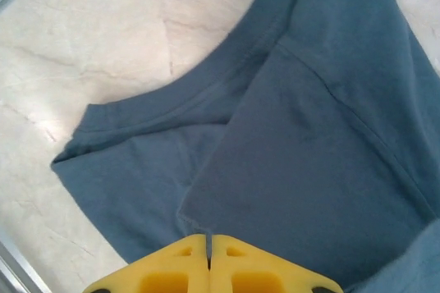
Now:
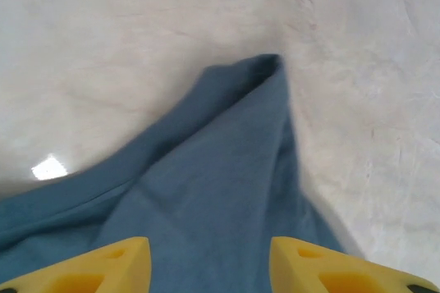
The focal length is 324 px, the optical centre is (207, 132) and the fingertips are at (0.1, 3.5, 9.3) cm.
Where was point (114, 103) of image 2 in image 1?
[200, 24]
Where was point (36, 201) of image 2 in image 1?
[138, 105]
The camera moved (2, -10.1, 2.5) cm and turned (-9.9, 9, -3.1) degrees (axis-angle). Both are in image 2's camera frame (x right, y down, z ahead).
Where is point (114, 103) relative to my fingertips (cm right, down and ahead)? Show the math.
Same point in image 1: (200, 24)
Lens distortion: small
Without the rotation = (200, 24) rotated by (9.9, -9, 3.1) degrees = (154, -47)
Disparity in y = -47 - 103 = -150 px
Pixels from centre = -47 - 132 = -179 px
Depth = (focal length * move down - pixels from centre * move ahead) / disparity = (324 * (-10.1) - (-179) * 2.5) / (-150) = (-3272.4 - (-447.5)) / (-150) = -2824.9 / (-150) = 18.8 cm
Right of the camera = (x - centre x) * depth / focal length = (114 - 207) * 18.8 / 324 = -5.4 cm
Down from the camera = (y - centre y) * depth / focal length = (103 - 132) * 18.8 / 324 = -1.7 cm
From the fingertips = (right, down, depth) - fingertips = (-5.4, -1.7, 18.8) - (0.1, 3.5, 9.3) = (-5.5, -5.2, 9.5) cm
Between the fingers? no
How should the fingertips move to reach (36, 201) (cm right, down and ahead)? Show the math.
Same point in image 1: (138, 105)
Lens distortion: small
Without the rotation = (138, 105) rotated by (9.9, -9, 3.1) degrees = (83, 39)
Disparity in y = 39 - 201 = -162 px
Pixels from centre = 39 - 132 = -93 px
Depth = (focal length * move down - pixels from centre * move ahead) / disparity = (324 * (-10.1) - (-93) * 2.5) / (-162) = (-3272.4 - (-232.5)) / (-162) = -3039.9 / (-162) = 18.8 cm
Right of the camera = (x - centre x) * depth / focal length = (36 - 207) * 18.8 / 324 = -9.9 cm
Down from the camera = (y - centre y) * depth / focal length = (201 - 132) * 18.8 / 324 = 4.0 cm
From the fingertips = (right, down, depth) - fingertips = (-9.9, 4.0, 18.8) - (0.1, 3.5, 9.3) = (-10.0, 0.5, 9.5) cm
Between the fingers? no
